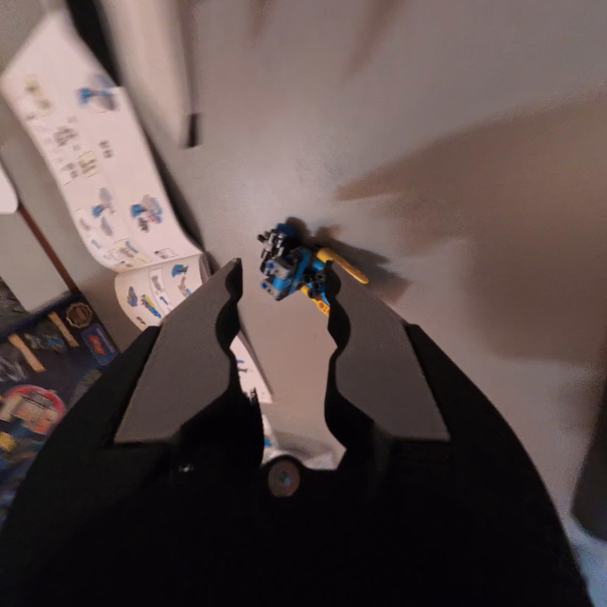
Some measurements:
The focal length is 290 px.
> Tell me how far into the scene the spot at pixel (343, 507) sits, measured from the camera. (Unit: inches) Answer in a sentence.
In camera coordinates, the spot at pixel (343, 507) has a depth of 2.0 in.
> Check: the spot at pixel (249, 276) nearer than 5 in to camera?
No.
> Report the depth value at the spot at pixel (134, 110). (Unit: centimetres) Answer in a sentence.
From the viewpoint of this photo, the spot at pixel (134, 110) is 19.8 cm away.
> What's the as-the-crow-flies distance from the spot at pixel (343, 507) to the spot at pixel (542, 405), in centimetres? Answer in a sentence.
Going straight from the spot at pixel (343, 507) to the spot at pixel (542, 405) covers 23.6 cm.
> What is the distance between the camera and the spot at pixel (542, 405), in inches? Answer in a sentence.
The spot at pixel (542, 405) is at a depth of 8.6 in.
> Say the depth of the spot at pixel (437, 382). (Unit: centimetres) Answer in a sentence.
The spot at pixel (437, 382) appears at a camera distance of 7.7 cm.
